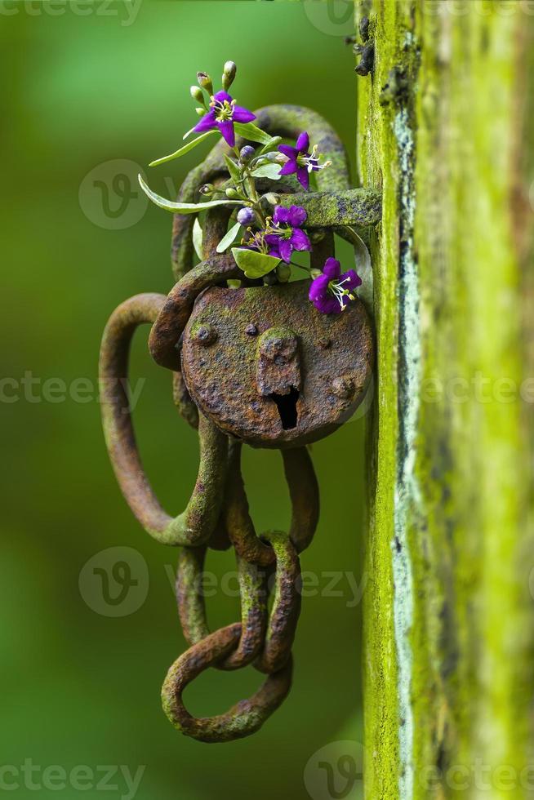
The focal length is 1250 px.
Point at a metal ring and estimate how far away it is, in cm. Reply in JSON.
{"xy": [126, 446], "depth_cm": 40.3}
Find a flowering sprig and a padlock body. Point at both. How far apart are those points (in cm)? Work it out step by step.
Flowering sprig: at (256, 208), depth: about 32.4 cm
Padlock body: at (276, 362), depth: about 32.7 cm
Difference in the image plane: about 4.0 cm
Depth difference = 32.7 - 32.4 = 0.3 cm
Distance = sqrt(difference in the image plane^2 + depth difference^2) = sqrt(4.0^2 + 0.3^2) = 4.0 cm
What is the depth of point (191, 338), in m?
0.331
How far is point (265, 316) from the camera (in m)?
0.334
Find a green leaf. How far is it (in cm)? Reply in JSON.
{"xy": [183, 205], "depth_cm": 33.3}
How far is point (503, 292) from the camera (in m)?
0.243
